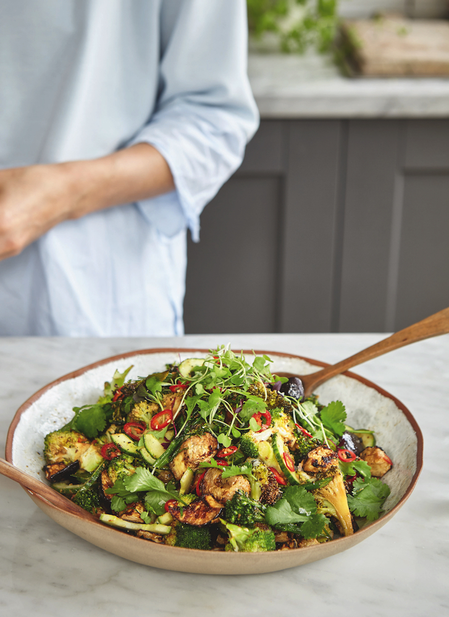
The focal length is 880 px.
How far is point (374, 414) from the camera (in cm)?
80.0
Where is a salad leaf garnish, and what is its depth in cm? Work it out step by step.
Location: (296, 513)
Edge pixels: (268, 506), (325, 524)
Size in pixels = √((325 − 268)² + (524 − 506)²) = 60 px
Real size ≈ 4.4 cm
Distance from the camera = focal length × real size ÷ size in pixels = 880 × 4.4 ÷ 60 = 64.5 cm
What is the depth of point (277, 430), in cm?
71.3
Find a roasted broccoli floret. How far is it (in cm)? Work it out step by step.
Location: (335, 501)
Edge pixels: (327, 472), (344, 535)
Size in pixels = √((344 − 327)² + (535 − 472)²) = 65 px
Real size ≈ 5.0 cm
Distance from the camera = focal length × real size ÷ size in pixels = 880 × 5.0 ÷ 65 = 67.7 cm
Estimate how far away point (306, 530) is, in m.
0.65
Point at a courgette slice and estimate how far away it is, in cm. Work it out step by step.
Location: (134, 525)
Edge pixels: (100, 518), (169, 531)
Size in pixels = √((169 − 100)² + (531 − 518)²) = 70 px
Real size ≈ 5.2 cm
Distance from the camera = focal length × real size ÷ size in pixels = 880 × 5.2 ÷ 70 = 65.4 cm
